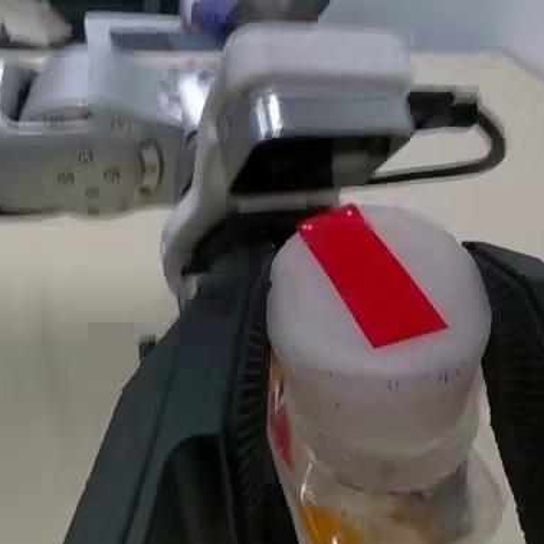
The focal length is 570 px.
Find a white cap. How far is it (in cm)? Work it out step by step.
Location: (383, 415)
Edge pixels: (274, 348), (484, 348)
Span in pixels = 484 - 274 = 210 px
True span ≈ 3.0 cm
Depth = focal length * true span / span in pixels = 570 * 3.0 / 210 = 8.1 cm
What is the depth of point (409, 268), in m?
0.09
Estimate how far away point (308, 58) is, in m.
0.13
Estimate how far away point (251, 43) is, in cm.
12.6
